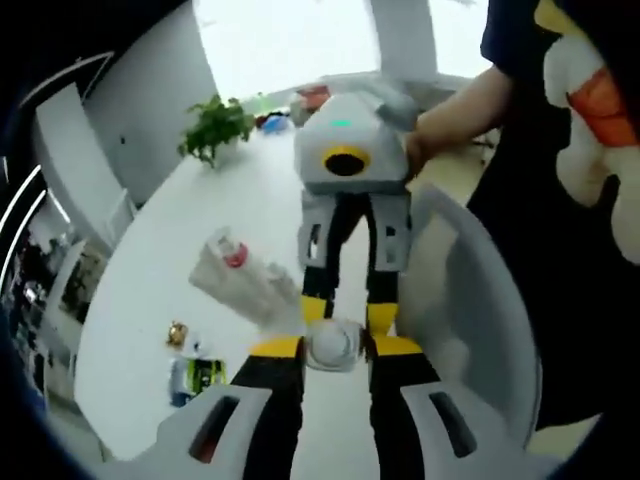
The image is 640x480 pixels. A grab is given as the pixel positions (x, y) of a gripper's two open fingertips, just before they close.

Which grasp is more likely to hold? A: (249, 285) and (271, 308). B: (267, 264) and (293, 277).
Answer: B

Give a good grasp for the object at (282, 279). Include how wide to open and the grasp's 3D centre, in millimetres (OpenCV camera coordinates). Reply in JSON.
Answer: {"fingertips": [[261, 280], [289, 271]], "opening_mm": 46, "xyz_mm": [-74, 56, 311]}

